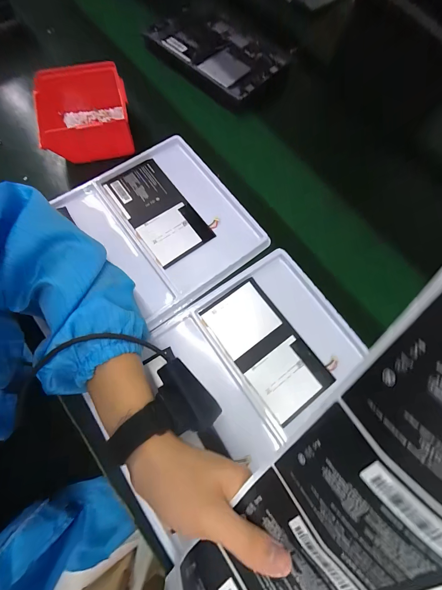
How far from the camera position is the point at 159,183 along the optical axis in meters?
0.402

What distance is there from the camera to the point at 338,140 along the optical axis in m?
0.596

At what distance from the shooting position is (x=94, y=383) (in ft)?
0.766

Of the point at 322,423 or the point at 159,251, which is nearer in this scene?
the point at 322,423

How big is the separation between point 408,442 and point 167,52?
70.2cm

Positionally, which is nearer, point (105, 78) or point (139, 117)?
point (105, 78)

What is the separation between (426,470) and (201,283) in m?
0.289

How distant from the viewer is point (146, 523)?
27.8 cm

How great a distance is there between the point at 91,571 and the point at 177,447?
94.2 cm

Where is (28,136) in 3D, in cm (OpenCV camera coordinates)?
(-37.0, -30.4, 49.4)

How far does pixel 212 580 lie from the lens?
0.194 m

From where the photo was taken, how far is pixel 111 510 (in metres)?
0.355

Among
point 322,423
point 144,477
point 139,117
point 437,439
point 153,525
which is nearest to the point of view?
point 437,439

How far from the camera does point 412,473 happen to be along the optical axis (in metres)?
0.111

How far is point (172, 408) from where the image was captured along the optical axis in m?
0.226

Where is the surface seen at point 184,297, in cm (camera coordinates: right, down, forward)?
(-4.9, 0.4, 34.9)

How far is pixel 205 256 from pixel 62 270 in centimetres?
18.5

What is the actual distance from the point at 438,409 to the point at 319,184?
707 millimetres

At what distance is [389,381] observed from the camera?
0.376ft

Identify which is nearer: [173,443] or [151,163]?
[173,443]

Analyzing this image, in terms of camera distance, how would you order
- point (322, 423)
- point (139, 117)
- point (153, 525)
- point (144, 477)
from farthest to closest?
point (139, 117) > point (153, 525) > point (144, 477) > point (322, 423)

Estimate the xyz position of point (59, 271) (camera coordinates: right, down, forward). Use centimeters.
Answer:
(-15.5, -2.2, 24.7)
